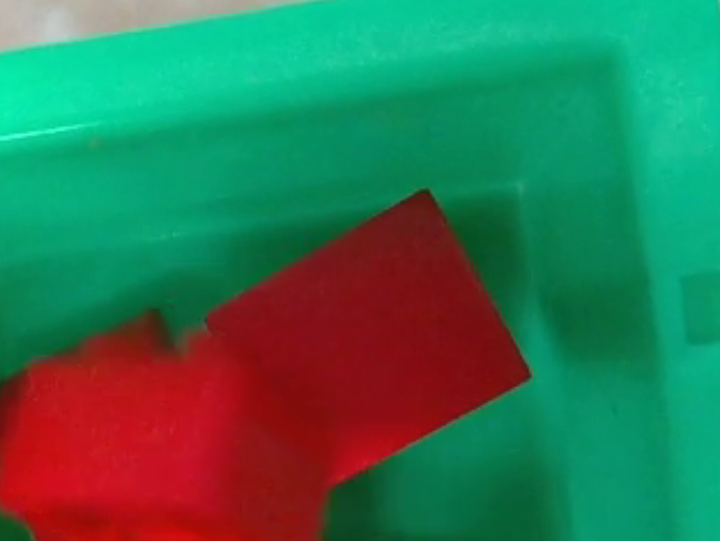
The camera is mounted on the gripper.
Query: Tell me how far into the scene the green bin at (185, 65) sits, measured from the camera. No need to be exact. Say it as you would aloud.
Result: nine centimetres
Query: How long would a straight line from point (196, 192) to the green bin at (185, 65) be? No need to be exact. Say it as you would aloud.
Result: four centimetres
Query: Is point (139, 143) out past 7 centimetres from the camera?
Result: yep
